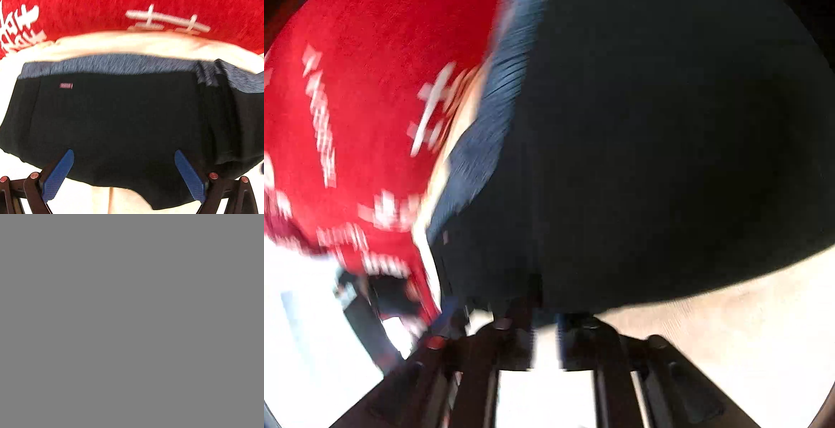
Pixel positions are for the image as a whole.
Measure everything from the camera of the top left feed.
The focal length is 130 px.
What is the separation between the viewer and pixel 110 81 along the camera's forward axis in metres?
0.178

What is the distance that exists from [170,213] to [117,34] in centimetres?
33.2

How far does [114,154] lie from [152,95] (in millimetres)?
90

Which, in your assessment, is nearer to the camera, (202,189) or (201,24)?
(202,189)

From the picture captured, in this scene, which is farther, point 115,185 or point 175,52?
point 175,52

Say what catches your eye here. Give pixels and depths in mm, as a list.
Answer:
- speckled blue-grey waistband (118, 65): 185 mm

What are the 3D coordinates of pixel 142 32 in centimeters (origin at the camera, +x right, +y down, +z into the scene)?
(2.4, -14.8, 21.7)

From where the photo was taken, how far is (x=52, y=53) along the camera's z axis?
0.221 metres

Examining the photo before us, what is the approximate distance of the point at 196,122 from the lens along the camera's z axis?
0.505 feet

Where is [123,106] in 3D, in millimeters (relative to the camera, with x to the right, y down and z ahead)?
(-11, -1, 164)

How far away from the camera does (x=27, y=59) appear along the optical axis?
230mm

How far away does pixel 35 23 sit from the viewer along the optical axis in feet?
0.543

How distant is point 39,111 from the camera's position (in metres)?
0.166

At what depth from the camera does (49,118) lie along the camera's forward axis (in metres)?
0.162

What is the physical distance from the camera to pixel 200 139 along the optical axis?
0.475 ft

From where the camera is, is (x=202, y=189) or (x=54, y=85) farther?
(x=54, y=85)

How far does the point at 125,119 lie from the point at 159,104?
0.047m

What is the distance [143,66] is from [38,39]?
25.7 centimetres
